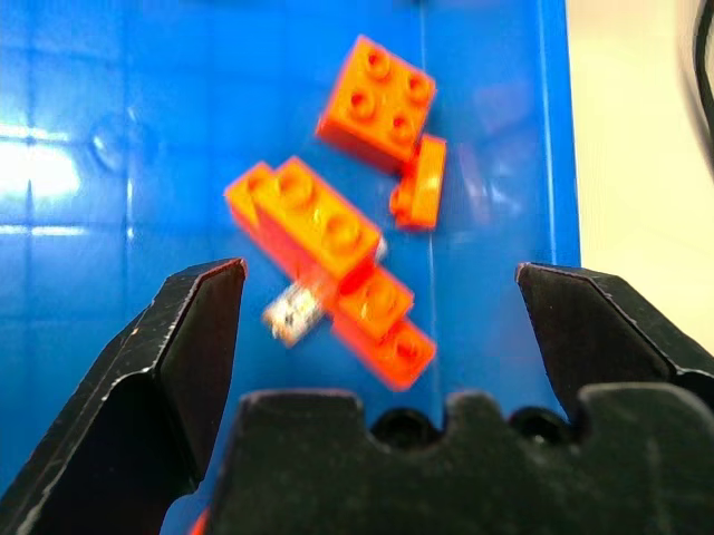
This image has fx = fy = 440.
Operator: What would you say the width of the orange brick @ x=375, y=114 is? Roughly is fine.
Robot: Approx. 3 centimeters.
